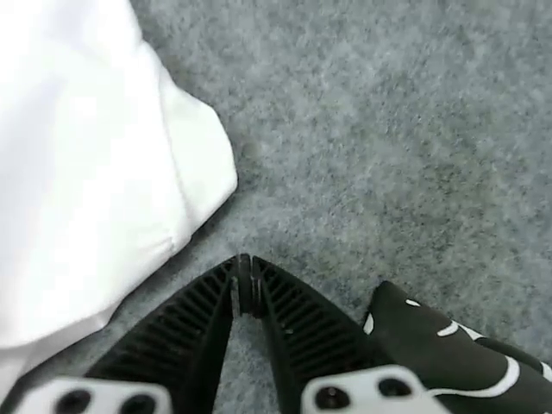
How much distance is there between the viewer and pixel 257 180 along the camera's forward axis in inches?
6.16

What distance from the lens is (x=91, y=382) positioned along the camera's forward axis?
0.077 metres

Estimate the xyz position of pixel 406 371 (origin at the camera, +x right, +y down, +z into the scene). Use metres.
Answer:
(0.029, 0.034, 0.080)

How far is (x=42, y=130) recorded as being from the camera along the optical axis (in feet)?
0.439

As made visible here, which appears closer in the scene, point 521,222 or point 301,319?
point 301,319

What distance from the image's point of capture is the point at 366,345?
9.0 cm

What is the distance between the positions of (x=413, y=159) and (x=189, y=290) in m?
0.108

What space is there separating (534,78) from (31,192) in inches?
8.18

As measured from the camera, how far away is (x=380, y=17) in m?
0.162

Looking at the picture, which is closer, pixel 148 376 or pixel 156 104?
pixel 148 376

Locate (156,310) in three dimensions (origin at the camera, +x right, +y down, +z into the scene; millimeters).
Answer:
(-29, 29, 104)

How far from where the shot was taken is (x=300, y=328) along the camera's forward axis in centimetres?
9.6

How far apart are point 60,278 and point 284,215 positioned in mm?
83

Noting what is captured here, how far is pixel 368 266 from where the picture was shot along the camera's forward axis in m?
0.163

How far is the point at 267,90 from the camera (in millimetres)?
156

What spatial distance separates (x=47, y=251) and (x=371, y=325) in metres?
0.120

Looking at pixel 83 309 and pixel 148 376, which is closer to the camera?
pixel 148 376

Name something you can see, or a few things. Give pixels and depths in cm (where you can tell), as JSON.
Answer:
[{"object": "black shirt", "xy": [448, 349]}, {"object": "white shirt", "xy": [78, 172], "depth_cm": 13.5}]
